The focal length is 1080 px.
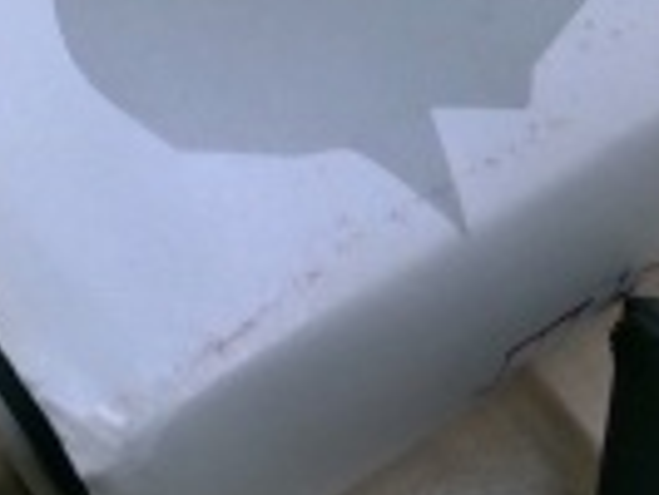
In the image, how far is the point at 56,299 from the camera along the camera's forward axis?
7.0cm

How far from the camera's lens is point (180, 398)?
6.9 centimetres

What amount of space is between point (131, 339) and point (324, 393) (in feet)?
0.06

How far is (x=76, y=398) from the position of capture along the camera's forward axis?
0.221 ft

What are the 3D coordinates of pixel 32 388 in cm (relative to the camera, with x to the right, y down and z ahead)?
(-1.9, 0.9, 6.7)

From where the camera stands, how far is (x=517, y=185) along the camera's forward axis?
8.2 cm

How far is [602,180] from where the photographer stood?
86 millimetres

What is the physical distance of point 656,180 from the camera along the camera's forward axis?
0.305 ft

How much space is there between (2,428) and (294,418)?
32mm

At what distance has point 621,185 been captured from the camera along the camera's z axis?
0.292ft

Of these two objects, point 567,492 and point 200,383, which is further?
point 567,492

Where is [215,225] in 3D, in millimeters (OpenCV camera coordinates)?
(-8, -2, 76)

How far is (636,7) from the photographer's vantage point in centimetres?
9.2

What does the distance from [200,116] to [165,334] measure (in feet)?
0.06

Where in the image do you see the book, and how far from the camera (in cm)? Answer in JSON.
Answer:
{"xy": [626, 17], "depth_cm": 9.2}

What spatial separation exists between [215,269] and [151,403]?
1.1cm
